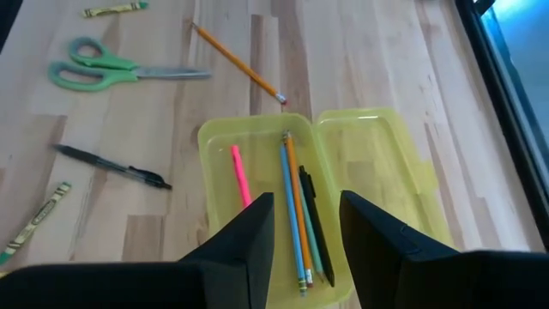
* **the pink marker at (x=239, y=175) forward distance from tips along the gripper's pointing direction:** 8.0 inches
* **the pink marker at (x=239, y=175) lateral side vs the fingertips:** left
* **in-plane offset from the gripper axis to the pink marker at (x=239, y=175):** left 2.3 inches / down 3.3 inches
